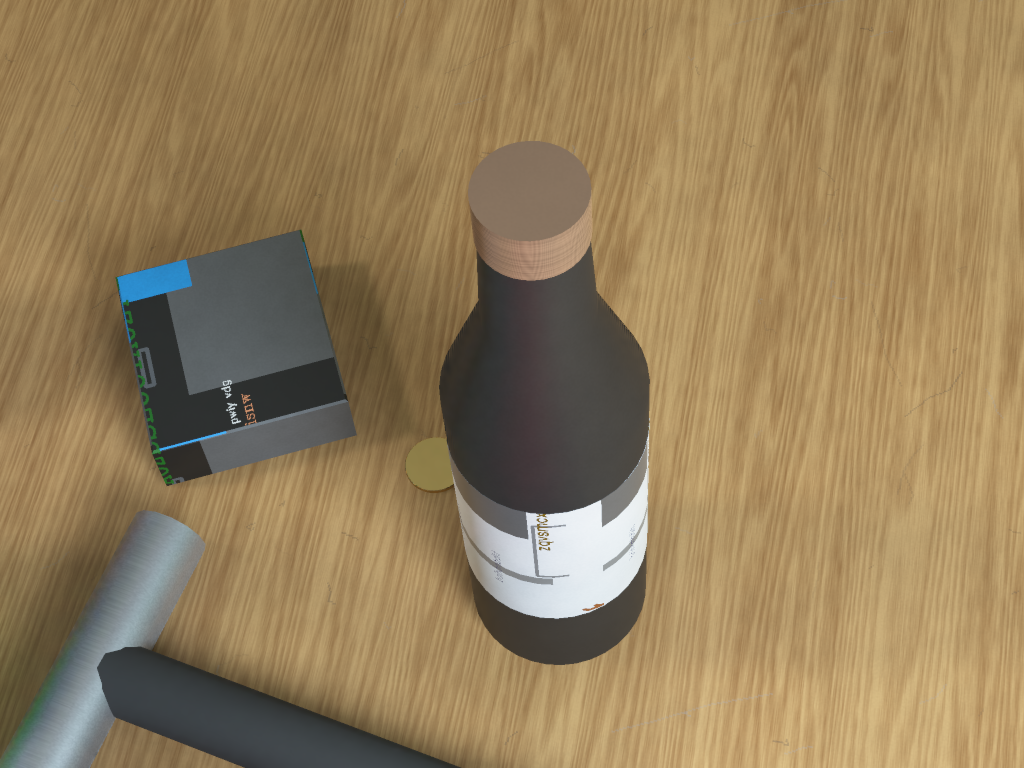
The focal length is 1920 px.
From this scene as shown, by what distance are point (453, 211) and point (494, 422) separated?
0.780ft

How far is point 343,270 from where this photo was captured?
28.95 inches

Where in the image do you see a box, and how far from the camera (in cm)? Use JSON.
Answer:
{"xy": [233, 358], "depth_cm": 68.7}

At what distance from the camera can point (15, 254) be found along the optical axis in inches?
29.42

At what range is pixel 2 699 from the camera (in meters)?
0.65

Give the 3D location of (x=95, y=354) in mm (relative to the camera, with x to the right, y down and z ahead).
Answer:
(-157, -11, 722)

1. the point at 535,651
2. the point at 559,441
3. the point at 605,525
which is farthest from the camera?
the point at 535,651

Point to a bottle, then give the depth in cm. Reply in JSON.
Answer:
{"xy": [546, 419], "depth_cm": 51.7}

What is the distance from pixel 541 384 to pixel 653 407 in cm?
19.4

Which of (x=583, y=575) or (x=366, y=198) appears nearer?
(x=583, y=575)

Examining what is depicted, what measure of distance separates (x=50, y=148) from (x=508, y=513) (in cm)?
31.5

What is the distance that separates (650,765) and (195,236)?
0.28 m

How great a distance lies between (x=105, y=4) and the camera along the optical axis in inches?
31.89

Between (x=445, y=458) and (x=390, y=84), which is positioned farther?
(x=390, y=84)

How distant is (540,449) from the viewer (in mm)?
524

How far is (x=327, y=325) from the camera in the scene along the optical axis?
27.27 inches

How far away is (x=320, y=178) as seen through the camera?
75.8 cm

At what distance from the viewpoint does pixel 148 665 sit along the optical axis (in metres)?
0.63

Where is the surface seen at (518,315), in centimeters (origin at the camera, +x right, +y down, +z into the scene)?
(0.2, -1.7, 48.7)
